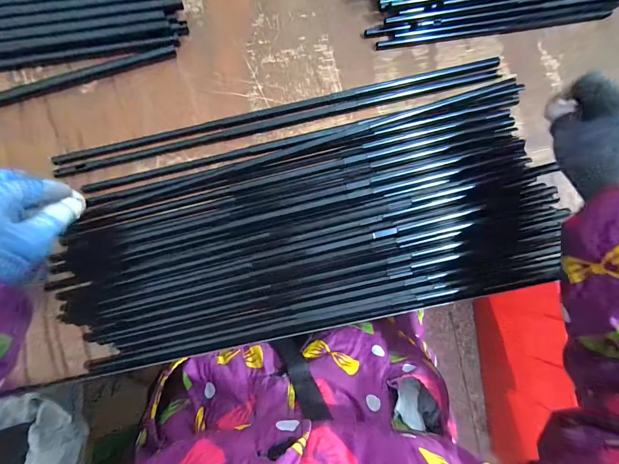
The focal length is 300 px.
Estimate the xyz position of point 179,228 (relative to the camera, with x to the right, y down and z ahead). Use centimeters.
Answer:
(-14.0, -0.4, 32.0)

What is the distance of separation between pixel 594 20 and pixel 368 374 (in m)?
0.576

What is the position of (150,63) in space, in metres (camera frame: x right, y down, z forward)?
(-0.180, -0.191, 0.335)

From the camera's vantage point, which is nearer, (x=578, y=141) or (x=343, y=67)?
(x=578, y=141)

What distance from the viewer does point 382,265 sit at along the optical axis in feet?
1.079

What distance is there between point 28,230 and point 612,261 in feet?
1.519

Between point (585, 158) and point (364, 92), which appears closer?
point (585, 158)

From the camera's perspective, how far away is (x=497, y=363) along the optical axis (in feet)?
2.929

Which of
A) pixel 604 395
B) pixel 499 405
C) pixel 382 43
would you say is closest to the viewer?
pixel 604 395

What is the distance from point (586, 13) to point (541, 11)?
0.277 feet

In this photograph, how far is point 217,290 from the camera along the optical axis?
12.61 inches

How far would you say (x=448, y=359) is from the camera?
993 millimetres

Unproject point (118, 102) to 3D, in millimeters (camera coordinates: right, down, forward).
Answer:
(-213, -145, 330)

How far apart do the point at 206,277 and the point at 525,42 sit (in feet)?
1.673

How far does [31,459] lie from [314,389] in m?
0.338

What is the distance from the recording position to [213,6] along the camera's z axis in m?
0.357

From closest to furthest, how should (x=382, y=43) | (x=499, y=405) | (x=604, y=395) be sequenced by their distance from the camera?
(x=604, y=395), (x=382, y=43), (x=499, y=405)

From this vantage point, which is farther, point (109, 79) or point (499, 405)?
point (499, 405)

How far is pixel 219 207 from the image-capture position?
331mm

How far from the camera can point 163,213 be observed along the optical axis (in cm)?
31.9

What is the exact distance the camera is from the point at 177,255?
316 millimetres

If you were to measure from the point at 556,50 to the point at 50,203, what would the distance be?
61.6 centimetres

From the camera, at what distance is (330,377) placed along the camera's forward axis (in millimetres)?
333
